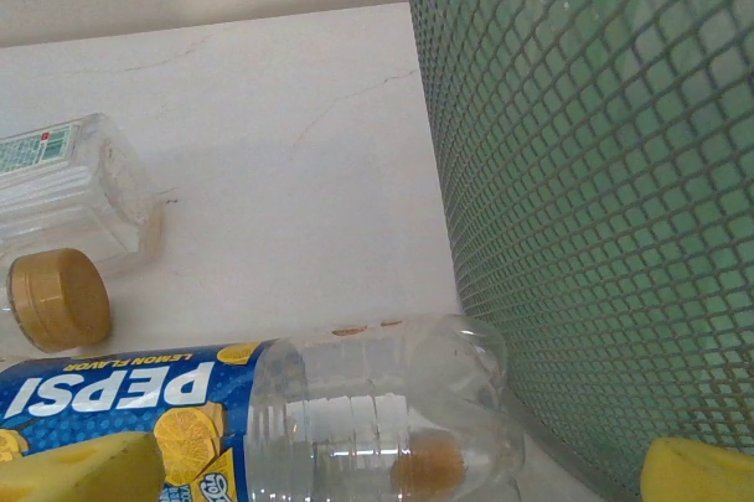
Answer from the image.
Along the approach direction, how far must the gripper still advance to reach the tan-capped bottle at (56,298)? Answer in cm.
Looking down the gripper's axis, the fingertips are behind the tan-capped bottle at (56,298) by 8.7 centimeters.
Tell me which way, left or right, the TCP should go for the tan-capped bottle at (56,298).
With respect to the fingers, the tan-capped bottle at (56,298) is located on the left.
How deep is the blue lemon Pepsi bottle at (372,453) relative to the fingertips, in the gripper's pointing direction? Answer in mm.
The fingertips would draw level with the blue lemon Pepsi bottle at (372,453) after a forward move of 12 millimeters.
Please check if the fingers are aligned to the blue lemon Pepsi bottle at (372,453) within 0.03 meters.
Yes.
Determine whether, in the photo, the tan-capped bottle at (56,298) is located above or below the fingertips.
The tan-capped bottle at (56,298) appears above the fingertips in the photo.
